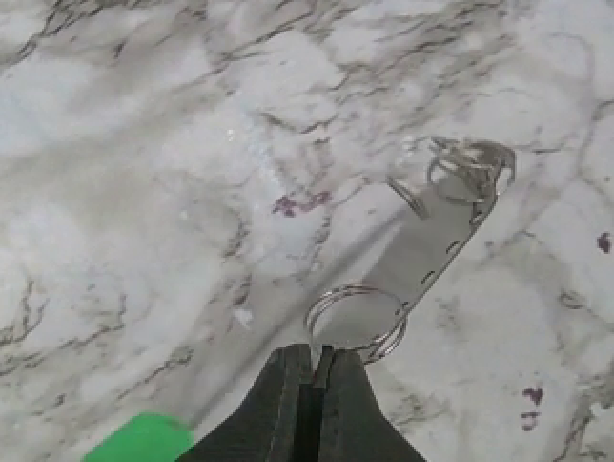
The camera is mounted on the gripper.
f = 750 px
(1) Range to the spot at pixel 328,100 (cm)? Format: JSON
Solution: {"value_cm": 31.1}
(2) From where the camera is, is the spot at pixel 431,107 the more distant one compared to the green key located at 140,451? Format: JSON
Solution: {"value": true}
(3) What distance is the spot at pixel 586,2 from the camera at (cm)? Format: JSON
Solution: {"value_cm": 35.5}
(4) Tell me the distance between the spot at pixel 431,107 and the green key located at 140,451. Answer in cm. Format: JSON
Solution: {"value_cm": 18.3}
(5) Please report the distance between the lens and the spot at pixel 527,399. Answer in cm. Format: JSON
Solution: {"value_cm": 31.7}
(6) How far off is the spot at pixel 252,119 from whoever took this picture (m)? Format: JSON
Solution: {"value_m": 0.301}
